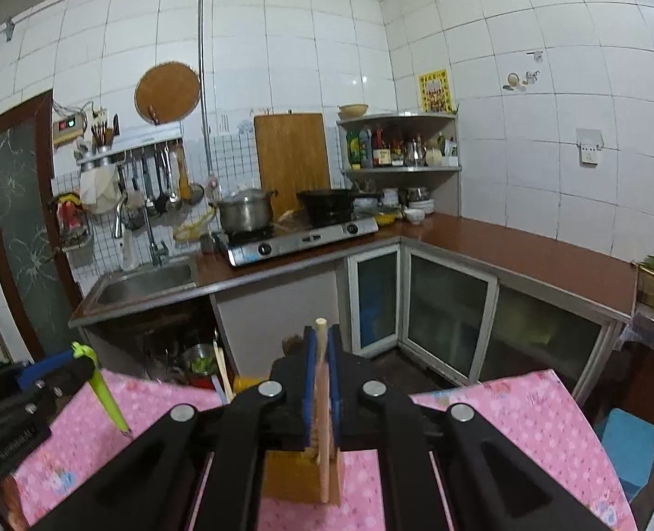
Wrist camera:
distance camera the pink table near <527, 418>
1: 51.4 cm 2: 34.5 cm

2

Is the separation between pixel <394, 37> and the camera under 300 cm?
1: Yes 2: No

1

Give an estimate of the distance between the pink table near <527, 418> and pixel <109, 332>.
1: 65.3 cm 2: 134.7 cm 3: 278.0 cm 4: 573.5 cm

2

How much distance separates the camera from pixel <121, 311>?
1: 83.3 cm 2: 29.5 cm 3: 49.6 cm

1

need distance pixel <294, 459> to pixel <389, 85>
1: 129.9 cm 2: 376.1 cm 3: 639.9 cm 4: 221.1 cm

4

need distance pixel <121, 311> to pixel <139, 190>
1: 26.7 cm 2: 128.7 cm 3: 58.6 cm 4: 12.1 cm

3

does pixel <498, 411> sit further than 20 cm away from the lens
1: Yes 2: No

1

